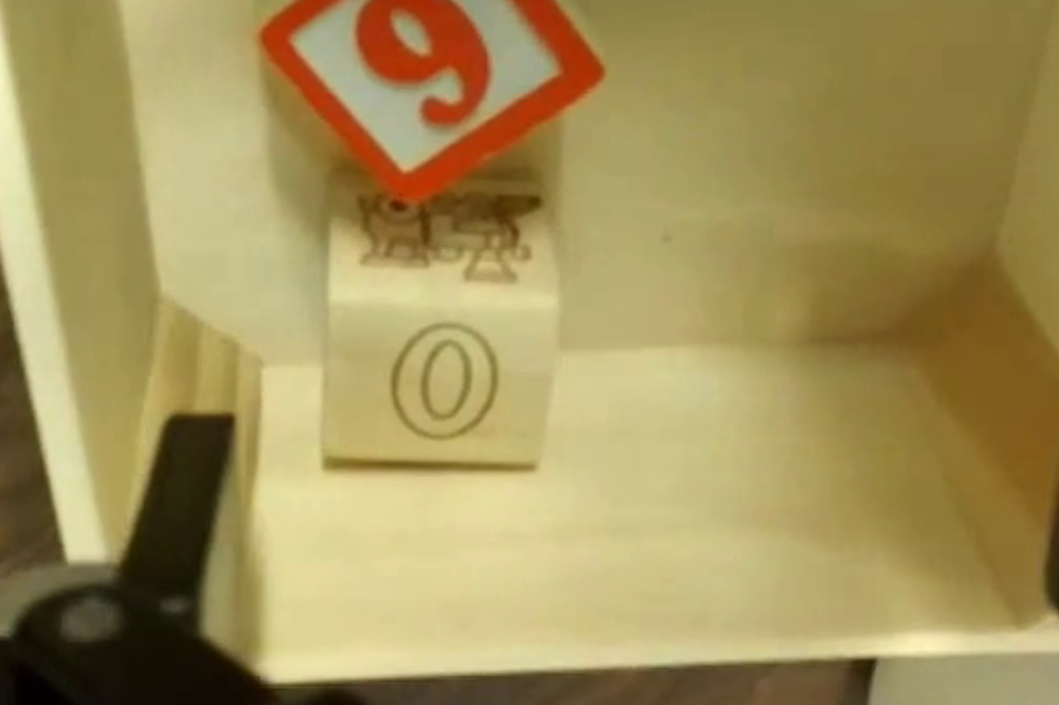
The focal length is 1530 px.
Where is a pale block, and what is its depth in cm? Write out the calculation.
Location: (440, 265)
Opposite edges: (329, 322), (558, 322)
Apparent size = 558 - 329 = 229 px
Real size ≈ 3.0 cm
Distance from the camera = focal length · real size / apparent size = 1530 · 3.0 / 229 = 20.0 cm
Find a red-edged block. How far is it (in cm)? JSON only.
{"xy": [431, 50], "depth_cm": 17.3}
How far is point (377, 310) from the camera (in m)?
0.196
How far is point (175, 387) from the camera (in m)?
0.215
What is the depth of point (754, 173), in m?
0.221
